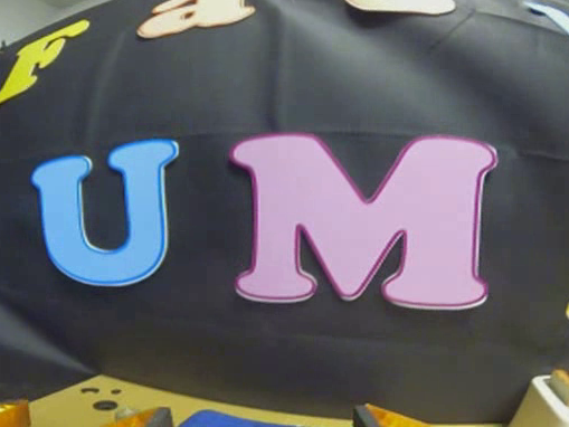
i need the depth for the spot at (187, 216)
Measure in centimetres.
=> Close to 51.1cm.
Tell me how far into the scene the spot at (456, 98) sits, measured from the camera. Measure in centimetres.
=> Its depth is about 42.9cm.
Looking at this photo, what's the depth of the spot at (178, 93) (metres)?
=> Depth: 0.517m.
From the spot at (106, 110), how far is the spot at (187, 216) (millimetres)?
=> Just about 309mm.
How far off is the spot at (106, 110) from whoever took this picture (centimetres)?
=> Maybe 54.8cm.
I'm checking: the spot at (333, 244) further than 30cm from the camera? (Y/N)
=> Y
